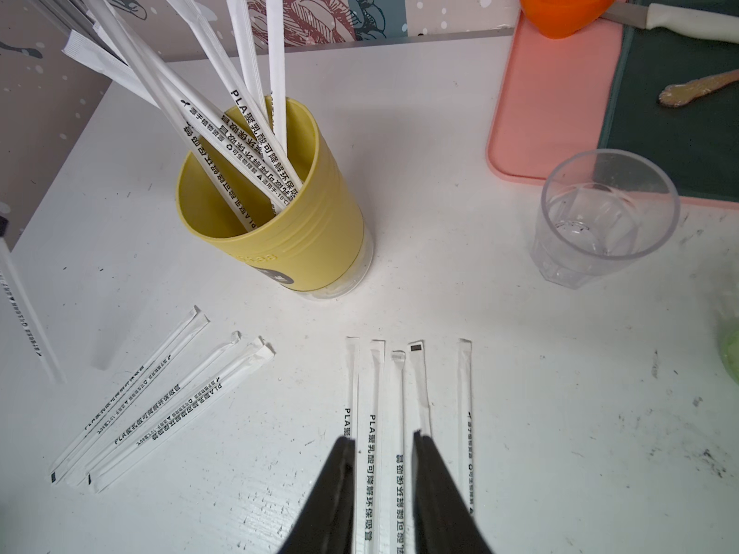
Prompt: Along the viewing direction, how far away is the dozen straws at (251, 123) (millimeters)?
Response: Roughly 241 mm

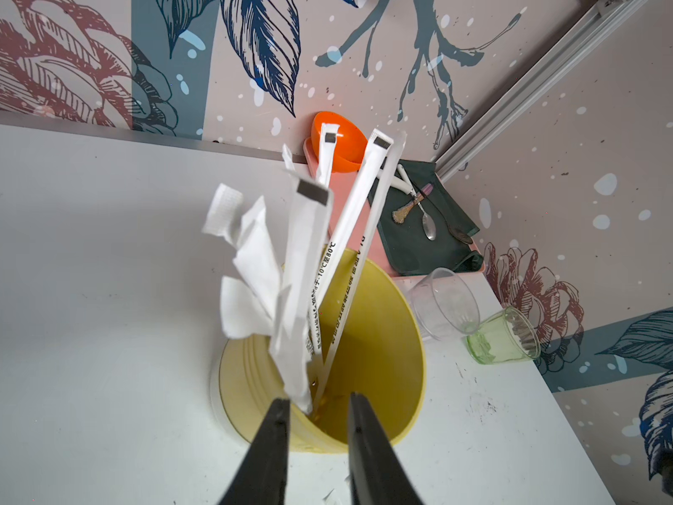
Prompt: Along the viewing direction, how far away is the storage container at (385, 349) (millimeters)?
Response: Roughly 220 mm

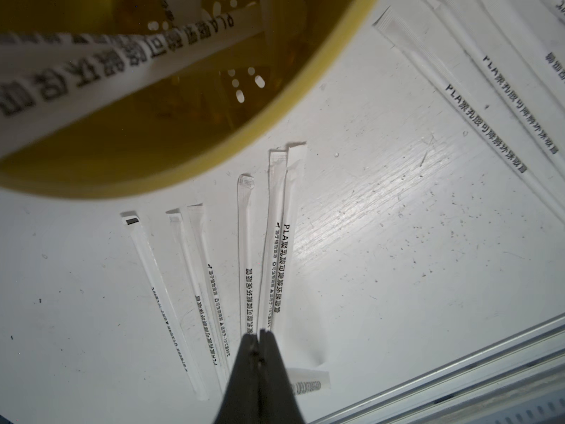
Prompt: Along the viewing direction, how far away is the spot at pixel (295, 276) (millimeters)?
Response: Roughly 233 mm

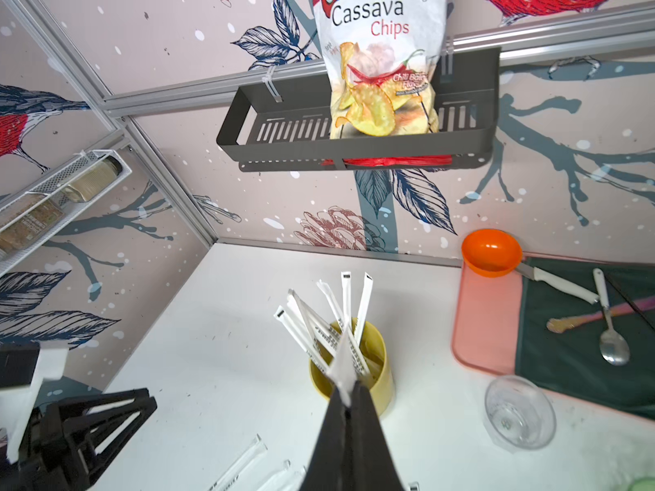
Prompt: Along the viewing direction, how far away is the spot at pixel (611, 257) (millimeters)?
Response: Roughly 522 mm

